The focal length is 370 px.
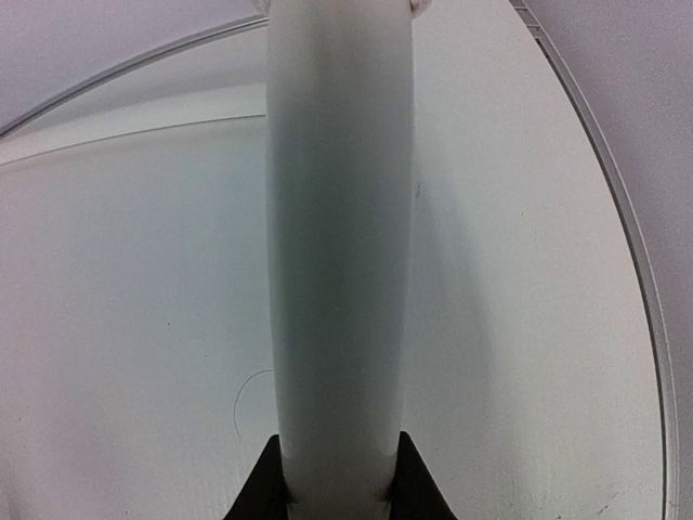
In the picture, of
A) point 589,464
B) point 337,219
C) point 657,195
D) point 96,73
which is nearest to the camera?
point 337,219

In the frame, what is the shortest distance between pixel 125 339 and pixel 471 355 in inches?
8.89

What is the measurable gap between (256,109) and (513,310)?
9.02 inches

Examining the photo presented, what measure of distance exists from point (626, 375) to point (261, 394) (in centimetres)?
22.6

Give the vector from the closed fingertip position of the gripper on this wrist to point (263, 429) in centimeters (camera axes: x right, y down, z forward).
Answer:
(-4.6, 4.7, 10.6)

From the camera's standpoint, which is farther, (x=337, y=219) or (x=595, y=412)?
(x=595, y=412)

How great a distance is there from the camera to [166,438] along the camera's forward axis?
0.671ft

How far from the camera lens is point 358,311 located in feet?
0.20

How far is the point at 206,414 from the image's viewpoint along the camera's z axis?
206 millimetres

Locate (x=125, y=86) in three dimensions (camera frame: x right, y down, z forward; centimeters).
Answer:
(-21.6, -17.6, 30.6)

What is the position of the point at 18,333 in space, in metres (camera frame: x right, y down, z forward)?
(-0.285, 0.065, 0.244)

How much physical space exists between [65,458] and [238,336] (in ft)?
0.61

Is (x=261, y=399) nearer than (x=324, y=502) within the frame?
No

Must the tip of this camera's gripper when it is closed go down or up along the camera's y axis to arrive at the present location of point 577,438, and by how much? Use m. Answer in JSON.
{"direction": "down", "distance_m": 0.053}

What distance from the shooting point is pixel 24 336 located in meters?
0.24

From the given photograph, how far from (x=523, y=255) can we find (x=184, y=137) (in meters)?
0.26

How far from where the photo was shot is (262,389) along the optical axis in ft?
0.68

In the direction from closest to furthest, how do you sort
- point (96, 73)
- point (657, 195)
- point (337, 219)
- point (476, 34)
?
point (337, 219), point (657, 195), point (476, 34), point (96, 73)

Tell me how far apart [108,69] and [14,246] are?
211mm

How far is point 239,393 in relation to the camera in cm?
20.8

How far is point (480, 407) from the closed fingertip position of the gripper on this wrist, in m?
0.12

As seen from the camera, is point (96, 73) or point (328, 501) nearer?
point (328, 501)

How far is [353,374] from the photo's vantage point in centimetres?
6.4

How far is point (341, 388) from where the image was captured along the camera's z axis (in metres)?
0.06

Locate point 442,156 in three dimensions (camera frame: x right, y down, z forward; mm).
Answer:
(68, -69, 233)

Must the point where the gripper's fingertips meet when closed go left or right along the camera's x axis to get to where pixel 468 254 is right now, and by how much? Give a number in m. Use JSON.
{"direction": "right", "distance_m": 0.075}

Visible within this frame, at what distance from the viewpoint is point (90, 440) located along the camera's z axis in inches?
8.24
